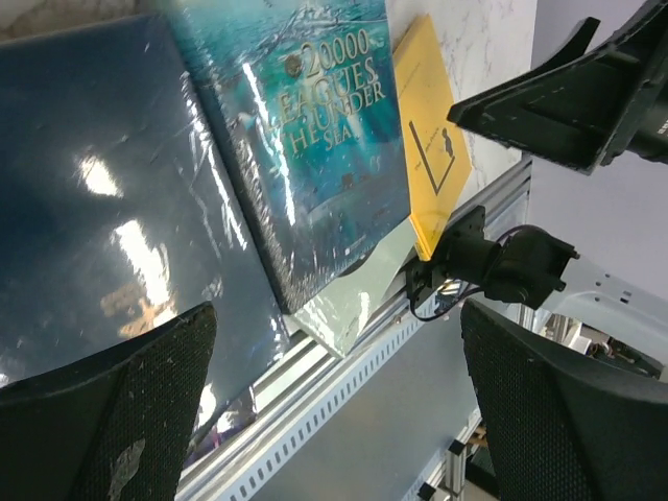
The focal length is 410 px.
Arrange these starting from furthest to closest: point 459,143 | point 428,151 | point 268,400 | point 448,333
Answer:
point 448,333 > point 459,143 > point 428,151 > point 268,400

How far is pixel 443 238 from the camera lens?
537 millimetres

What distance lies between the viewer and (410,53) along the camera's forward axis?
0.377 meters

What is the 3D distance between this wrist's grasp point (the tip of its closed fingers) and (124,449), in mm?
81

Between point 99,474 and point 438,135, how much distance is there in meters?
0.436

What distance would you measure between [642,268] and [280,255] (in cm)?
70.7

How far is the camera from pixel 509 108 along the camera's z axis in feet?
0.781

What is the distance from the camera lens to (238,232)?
0.780 ft

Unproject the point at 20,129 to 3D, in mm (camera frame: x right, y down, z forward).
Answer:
(-122, -47, 155)

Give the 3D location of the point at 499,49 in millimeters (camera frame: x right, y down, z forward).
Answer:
(212, -269, 538)

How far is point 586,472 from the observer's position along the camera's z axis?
71 millimetres

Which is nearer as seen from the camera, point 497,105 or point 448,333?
point 497,105

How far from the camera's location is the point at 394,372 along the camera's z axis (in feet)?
1.810

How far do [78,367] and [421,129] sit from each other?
1.267 feet

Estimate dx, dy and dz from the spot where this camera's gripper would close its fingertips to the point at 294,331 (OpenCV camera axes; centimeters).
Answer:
(-4.1, 5.6, 23.6)

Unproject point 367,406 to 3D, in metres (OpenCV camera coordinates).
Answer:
(0.036, 0.198, 0.521)

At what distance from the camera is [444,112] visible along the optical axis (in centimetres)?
44.5

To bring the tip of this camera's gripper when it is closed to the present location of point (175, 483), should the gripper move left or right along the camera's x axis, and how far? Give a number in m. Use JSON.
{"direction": "left", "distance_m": 0.044}

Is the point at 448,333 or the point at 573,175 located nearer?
the point at 448,333

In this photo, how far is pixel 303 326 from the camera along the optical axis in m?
0.341

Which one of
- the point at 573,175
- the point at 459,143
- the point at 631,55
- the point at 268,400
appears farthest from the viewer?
the point at 573,175

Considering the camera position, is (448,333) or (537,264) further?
(448,333)

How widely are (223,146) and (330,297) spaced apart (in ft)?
0.569

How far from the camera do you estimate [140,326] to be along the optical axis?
0.206 m

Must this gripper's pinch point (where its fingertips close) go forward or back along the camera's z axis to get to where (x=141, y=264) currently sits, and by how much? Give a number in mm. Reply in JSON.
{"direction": "forward", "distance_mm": 51}

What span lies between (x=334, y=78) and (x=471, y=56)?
12.21 inches

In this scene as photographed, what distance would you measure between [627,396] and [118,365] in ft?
0.309
